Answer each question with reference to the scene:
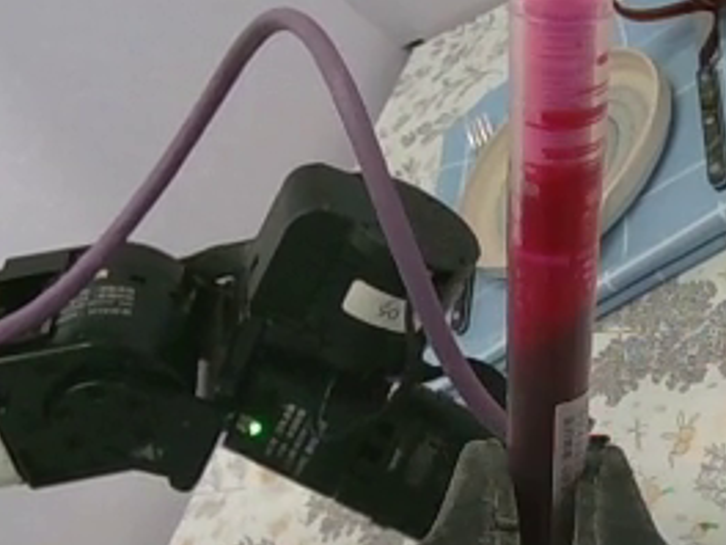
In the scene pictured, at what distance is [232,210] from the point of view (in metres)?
1.053

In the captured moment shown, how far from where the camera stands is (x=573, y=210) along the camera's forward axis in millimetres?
107

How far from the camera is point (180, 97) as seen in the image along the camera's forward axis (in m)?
1.043

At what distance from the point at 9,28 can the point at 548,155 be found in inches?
36.83

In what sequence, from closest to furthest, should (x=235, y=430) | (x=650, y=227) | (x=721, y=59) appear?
1. (x=235, y=430)
2. (x=650, y=227)
3. (x=721, y=59)

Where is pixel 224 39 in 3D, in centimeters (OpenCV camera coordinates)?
(-12.6, -21.9, 107.7)

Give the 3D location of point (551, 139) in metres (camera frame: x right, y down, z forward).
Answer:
(0.018, -0.013, 0.103)

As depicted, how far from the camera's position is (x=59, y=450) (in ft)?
1.269

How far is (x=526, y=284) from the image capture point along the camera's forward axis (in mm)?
113

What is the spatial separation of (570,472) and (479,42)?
3.068ft

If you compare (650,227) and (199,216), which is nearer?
(650,227)

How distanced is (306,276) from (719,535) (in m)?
0.238

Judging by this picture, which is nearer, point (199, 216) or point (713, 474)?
point (713, 474)

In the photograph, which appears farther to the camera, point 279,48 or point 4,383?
point 279,48

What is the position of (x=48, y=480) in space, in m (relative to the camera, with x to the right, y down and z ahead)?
(-0.107, 0.072, 0.394)

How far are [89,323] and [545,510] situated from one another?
27.4 cm

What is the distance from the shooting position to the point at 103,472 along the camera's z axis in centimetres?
39.3

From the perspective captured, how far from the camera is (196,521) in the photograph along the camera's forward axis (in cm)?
91.7

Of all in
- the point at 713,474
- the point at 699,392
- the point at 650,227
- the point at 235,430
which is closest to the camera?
the point at 235,430

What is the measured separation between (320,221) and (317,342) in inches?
1.82

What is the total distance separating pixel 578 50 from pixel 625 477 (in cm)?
5.3

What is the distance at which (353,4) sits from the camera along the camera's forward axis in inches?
45.47

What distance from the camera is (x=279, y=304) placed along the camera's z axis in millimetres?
377
